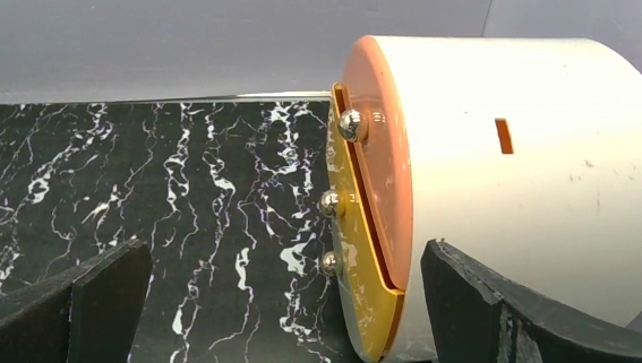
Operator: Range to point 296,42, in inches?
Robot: 27.4 inches.
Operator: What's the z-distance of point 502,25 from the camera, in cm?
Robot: 64.2 centimetres.
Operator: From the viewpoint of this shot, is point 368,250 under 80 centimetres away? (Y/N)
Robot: Y.
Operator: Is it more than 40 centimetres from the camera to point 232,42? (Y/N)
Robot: Y.
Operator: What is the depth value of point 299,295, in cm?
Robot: 47.4 centimetres.
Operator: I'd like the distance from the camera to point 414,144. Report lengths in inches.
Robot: 10.5 inches.
